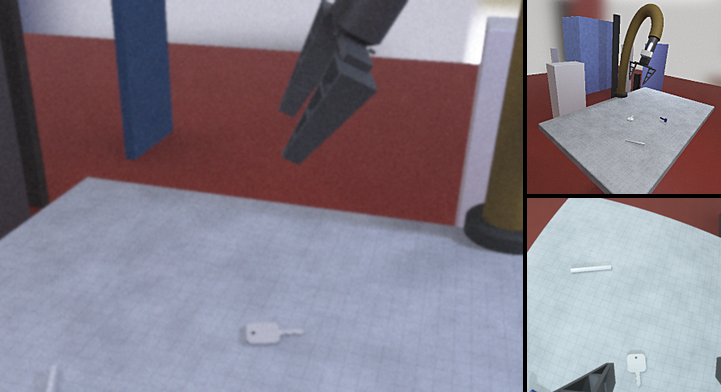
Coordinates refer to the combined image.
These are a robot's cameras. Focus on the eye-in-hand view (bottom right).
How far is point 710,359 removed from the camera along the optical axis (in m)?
0.283

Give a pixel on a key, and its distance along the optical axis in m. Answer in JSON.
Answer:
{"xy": [636, 365], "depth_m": 0.271}

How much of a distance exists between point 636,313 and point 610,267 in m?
0.091

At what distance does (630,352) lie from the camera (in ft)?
0.926

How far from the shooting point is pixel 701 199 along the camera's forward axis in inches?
64.43

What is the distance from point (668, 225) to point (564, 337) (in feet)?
1.014

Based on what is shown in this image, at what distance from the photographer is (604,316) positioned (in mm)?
302

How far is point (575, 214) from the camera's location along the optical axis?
0.389 metres

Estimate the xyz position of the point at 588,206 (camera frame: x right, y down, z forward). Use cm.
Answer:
(-8.5, -20.1, 40.2)

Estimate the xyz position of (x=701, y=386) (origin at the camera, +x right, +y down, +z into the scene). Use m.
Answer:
(0.119, 0.147, 0.264)

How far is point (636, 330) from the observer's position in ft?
0.973

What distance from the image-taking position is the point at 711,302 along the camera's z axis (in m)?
0.325

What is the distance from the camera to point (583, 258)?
1.128ft
